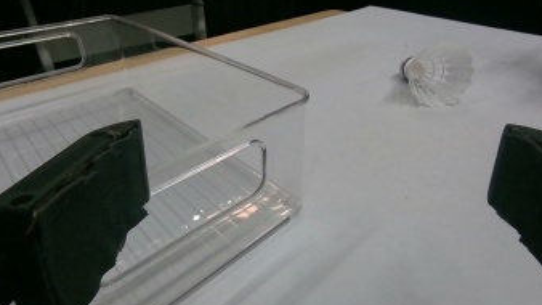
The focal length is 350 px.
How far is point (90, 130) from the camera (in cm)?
29.3
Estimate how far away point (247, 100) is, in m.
0.225
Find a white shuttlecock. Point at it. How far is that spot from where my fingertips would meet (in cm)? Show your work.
Where the fingertips would meet: at (315, 145), depth ≈ 11.4 cm
White shuttlecock: at (436, 71), depth ≈ 35.6 cm
Ahead = object depth − fingertip depth = 35.6 − 11.4 = 24.2 cm
Right of the fingertips ≈ 14.5 cm
Down from the fingertips ≈ -6.0 cm
Distance = √(ahead² + right² + down²) = √(24.2² + 14.5² + (-6.0)²) = 28.8 cm
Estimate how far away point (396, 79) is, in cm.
39.6
